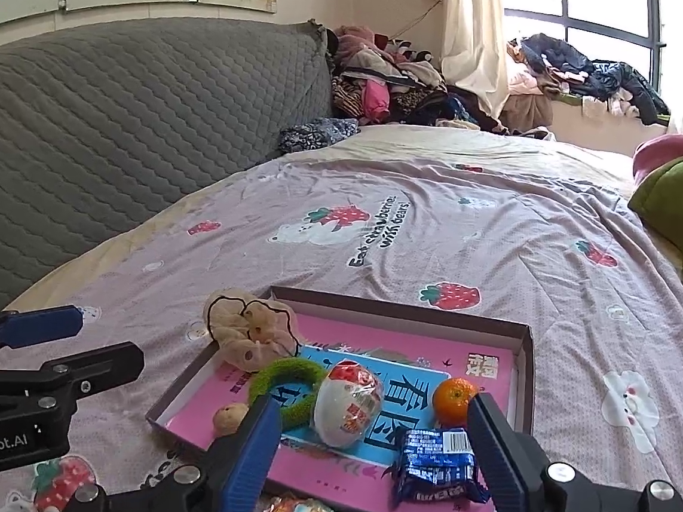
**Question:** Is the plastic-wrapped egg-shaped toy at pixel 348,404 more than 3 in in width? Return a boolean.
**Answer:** False

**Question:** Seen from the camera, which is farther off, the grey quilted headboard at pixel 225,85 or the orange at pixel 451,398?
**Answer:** grey quilted headboard

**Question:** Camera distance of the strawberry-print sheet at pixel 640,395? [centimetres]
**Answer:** 28.8

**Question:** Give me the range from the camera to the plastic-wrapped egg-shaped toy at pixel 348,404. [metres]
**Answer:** 0.259

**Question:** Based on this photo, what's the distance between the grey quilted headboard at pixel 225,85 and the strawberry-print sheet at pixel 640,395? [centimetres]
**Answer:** 132.5

